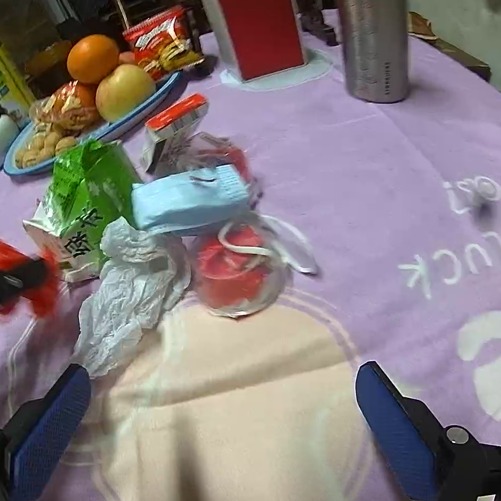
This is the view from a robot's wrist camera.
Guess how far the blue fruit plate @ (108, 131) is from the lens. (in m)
The blue fruit plate @ (108, 131) lies at roughly 0.341 metres from the camera.
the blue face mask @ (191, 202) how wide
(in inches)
The true width of the blue face mask @ (191, 202) is 1.4 inches.
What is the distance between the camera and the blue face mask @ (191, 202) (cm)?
The estimated depth of the blue face mask @ (191, 202) from the camera is 17.2 centimetres.
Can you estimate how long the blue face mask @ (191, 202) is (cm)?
The physical length of the blue face mask @ (191, 202) comes to roughly 6.4 centimetres.
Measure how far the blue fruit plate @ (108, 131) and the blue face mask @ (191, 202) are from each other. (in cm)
The distance from the blue fruit plate @ (108, 131) to the blue face mask @ (191, 202) is 24.1 centimetres.
